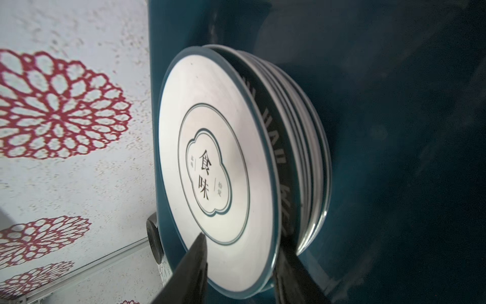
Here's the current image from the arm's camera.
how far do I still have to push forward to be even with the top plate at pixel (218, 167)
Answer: 4 cm.
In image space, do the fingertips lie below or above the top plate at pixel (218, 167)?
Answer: Below.
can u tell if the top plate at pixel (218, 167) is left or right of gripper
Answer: Left.
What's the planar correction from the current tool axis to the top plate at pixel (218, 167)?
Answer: Left: 1 cm, up: 2 cm.
